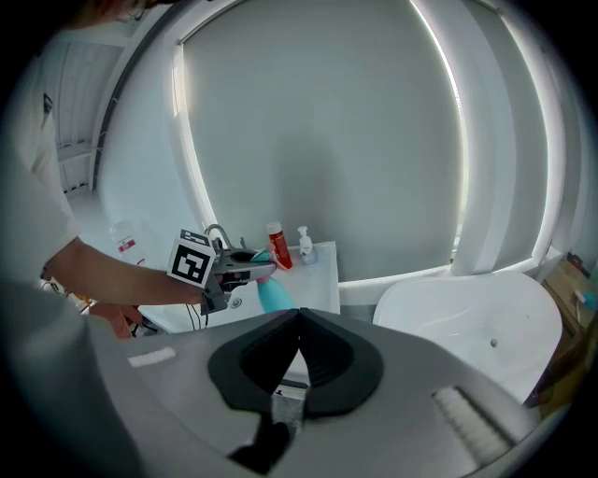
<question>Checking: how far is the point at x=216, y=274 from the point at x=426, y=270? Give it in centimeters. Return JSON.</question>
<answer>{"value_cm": 106.2}</answer>
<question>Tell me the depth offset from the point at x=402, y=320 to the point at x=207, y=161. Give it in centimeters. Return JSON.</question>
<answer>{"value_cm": 24.4}</answer>
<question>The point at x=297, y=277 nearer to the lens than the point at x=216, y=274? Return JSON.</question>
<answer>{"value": false}</answer>
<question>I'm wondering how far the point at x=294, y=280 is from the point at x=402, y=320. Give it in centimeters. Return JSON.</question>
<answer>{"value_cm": 49.0}</answer>
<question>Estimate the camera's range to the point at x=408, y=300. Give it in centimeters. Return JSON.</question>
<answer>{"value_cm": 50.8}</answer>
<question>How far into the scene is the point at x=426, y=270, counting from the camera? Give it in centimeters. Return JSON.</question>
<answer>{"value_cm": 70.0}</answer>
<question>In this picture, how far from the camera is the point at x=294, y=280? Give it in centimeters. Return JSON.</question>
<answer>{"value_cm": 56.5}</answer>
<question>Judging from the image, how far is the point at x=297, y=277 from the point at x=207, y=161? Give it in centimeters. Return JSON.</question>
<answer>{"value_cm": 84.6}</answer>
